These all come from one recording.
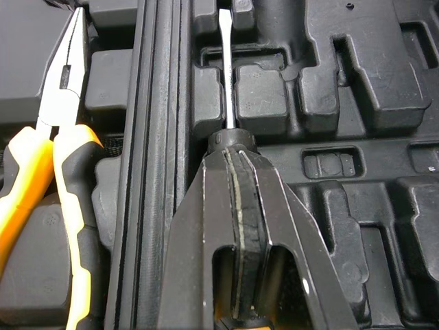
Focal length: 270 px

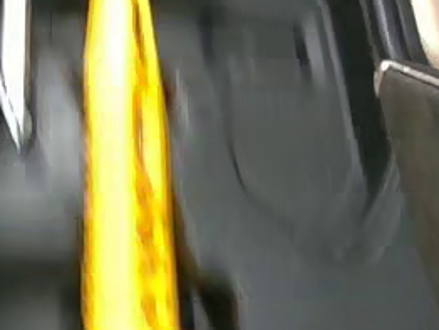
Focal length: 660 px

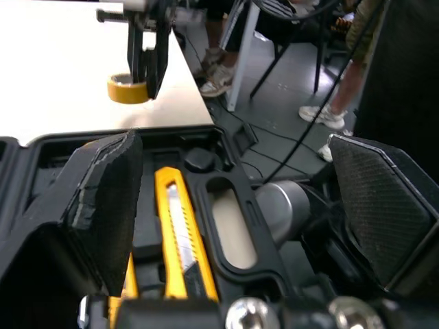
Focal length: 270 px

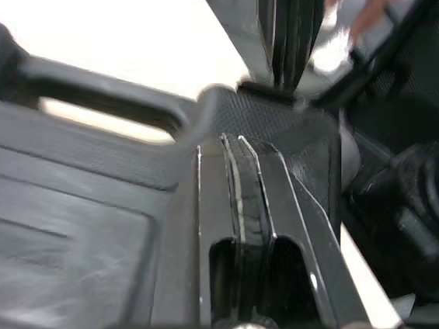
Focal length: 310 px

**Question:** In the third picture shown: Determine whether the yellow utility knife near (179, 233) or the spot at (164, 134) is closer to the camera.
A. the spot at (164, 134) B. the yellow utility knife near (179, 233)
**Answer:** B

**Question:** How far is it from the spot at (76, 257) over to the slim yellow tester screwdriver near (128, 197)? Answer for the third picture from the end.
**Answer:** 1.6 cm

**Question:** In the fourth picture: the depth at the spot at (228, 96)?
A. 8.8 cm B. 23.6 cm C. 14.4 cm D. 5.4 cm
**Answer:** C

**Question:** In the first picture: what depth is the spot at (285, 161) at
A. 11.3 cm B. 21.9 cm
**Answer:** A

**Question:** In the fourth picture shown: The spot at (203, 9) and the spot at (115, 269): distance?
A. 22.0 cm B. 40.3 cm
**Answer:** A

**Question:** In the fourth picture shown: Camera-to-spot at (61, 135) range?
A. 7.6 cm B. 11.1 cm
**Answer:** B

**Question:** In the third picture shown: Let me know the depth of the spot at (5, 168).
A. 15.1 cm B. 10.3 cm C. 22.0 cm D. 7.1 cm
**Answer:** C

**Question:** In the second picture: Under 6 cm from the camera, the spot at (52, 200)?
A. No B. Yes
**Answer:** A

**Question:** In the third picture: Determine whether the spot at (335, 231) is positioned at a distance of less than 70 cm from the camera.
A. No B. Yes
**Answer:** B

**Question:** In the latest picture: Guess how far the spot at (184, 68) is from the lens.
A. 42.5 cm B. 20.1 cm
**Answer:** B

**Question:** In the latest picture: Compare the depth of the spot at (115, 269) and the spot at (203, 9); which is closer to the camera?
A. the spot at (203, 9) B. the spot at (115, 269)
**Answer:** B

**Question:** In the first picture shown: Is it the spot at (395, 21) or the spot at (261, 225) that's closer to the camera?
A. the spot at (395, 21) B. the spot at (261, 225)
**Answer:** B

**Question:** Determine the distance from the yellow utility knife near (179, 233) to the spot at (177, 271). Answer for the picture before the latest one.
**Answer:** 2.9 cm

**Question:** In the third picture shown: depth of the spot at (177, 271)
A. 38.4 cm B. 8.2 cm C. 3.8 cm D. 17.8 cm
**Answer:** D

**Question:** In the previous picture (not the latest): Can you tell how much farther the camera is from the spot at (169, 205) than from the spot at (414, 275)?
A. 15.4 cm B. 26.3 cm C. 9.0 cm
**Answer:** A

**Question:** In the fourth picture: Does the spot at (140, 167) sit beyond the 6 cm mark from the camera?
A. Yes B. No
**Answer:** A

